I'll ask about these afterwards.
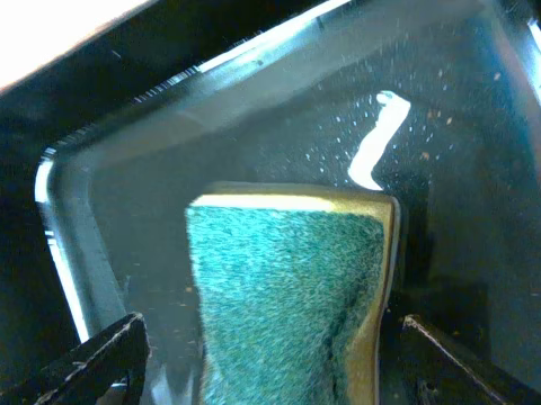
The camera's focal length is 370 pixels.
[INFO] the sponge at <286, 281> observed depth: 10 cm
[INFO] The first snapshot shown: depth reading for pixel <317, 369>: 10 cm
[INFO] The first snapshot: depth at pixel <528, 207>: 10 cm
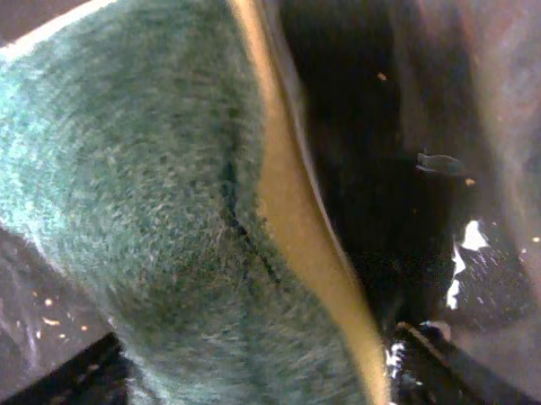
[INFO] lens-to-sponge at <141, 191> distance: 8 cm
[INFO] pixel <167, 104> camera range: 8 cm
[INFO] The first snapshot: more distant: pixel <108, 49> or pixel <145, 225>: pixel <145, 225>
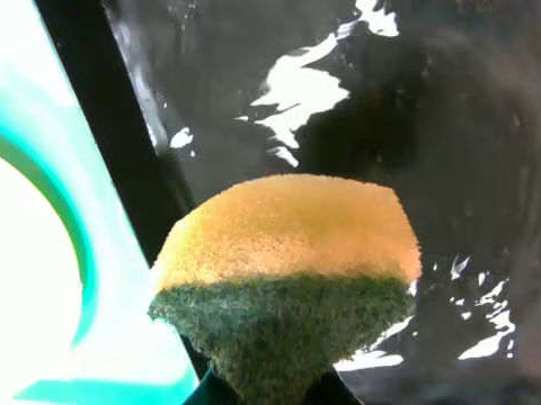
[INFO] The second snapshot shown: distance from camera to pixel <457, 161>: 8 cm
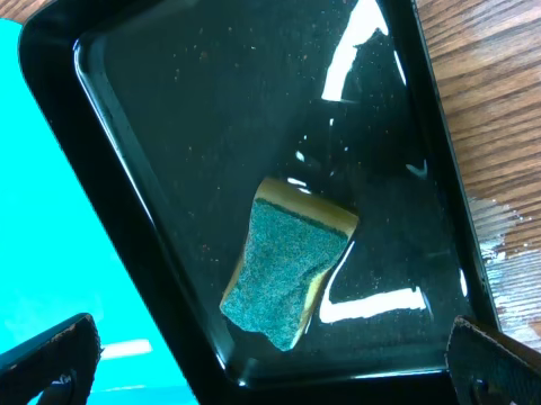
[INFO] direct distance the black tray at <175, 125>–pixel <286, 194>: 8 cm
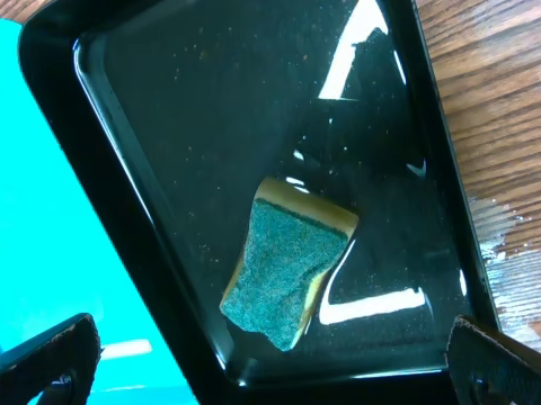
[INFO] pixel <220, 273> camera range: 25 cm
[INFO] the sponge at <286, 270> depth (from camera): 20 cm
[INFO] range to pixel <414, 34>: 16 cm
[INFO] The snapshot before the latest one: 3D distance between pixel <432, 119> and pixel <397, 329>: 13 cm
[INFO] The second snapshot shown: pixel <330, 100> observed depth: 8 cm
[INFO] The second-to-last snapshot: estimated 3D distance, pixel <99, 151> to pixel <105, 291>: 12 cm
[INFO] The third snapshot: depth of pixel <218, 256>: 7 cm
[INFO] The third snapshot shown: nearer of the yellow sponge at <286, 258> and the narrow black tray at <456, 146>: the yellow sponge
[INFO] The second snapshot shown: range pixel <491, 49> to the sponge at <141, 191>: 8 cm
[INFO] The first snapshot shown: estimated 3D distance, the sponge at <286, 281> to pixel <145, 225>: 7 cm
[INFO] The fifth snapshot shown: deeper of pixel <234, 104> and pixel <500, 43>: pixel <234, 104>
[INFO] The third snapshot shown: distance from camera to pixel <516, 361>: 18 cm
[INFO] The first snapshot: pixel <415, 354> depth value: 9 cm
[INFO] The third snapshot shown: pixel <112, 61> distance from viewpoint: 15 cm
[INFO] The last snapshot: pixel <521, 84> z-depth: 17 cm
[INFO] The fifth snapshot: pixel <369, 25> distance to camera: 17 cm
